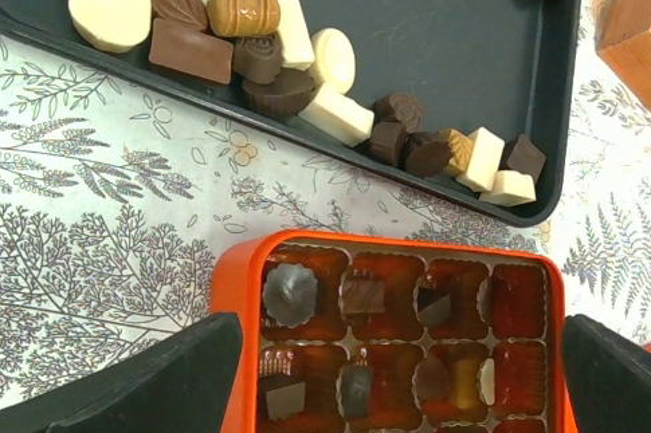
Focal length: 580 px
> Using clock directions with 12 straight ahead, is the chocolate at 187,51 nearer 3 o'clock or 9 o'clock for someone behind the camera facing the same way?
9 o'clock
> If I push the black tray at 463,43 from its right side, will it move toward the centre or away from the centre of the photo?
toward the centre
